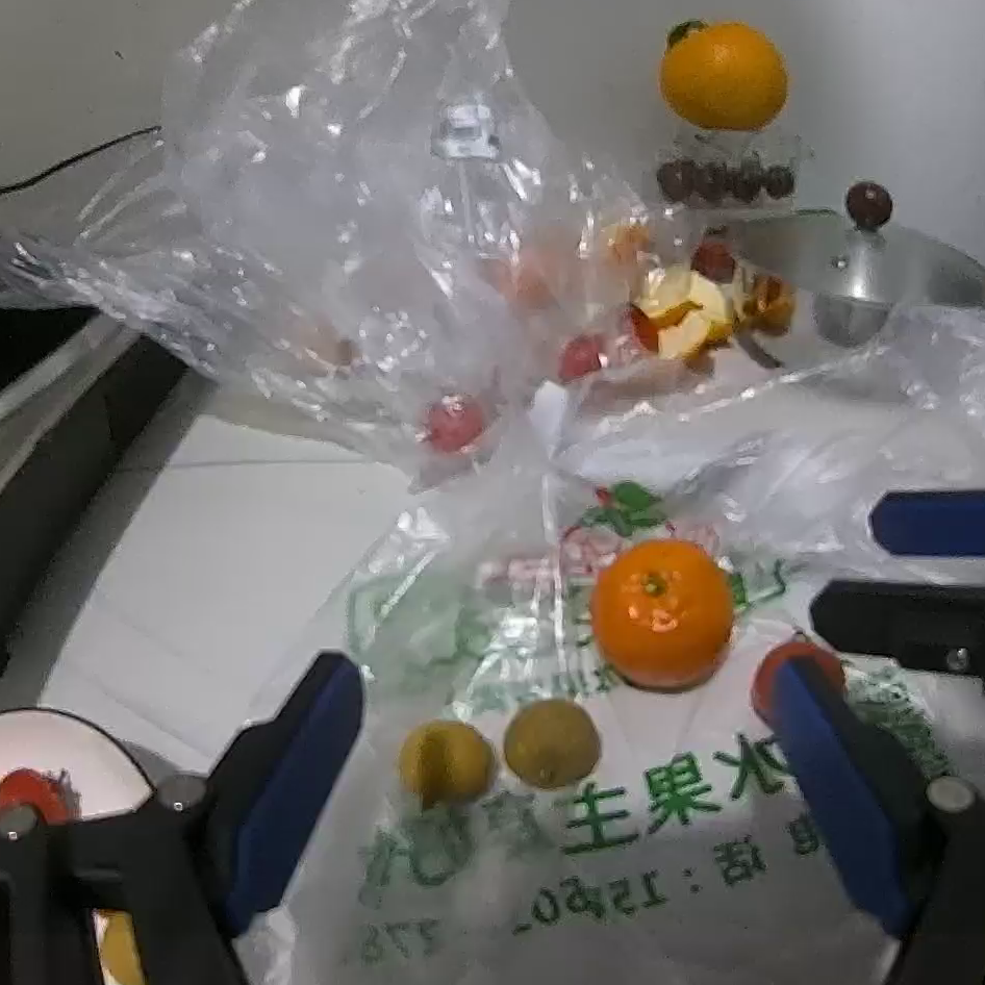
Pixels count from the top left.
Operator: In a pixel editor, which arrow, left or right, would you hold to drag a marker placed on the small yellow fruit at pixel (447, 763) over to the orange at pixel (660, 613)? Format: JSON
Robot: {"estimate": "right"}
Operator: Does dragging the orange at pixel (660, 613) leftward take it away from the middle of the image? Format: JSON
Robot: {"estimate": "no"}
